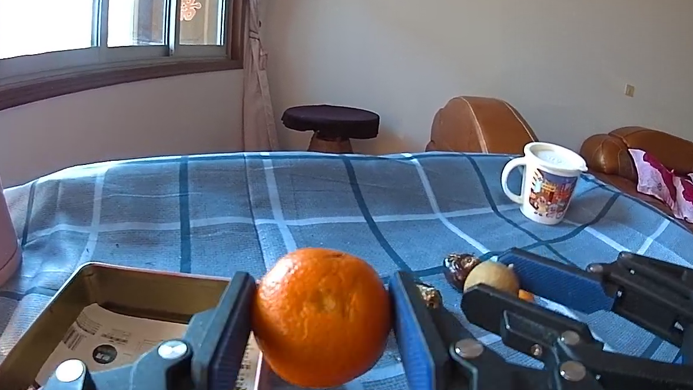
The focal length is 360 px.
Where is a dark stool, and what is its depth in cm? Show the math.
Pixel: (336, 124)
Edges: (283, 124), (377, 133)
Size in the image = sqrt((377 - 283)**2 + (133 - 124)**2) = 94 px
Physical size ~ 57.3 cm
Distance = focal length * physical size / size in the image = 360 * 57.3 / 94 = 219.4 cm
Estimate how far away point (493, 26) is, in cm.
212.6
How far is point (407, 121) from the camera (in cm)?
250.4
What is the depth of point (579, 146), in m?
2.22
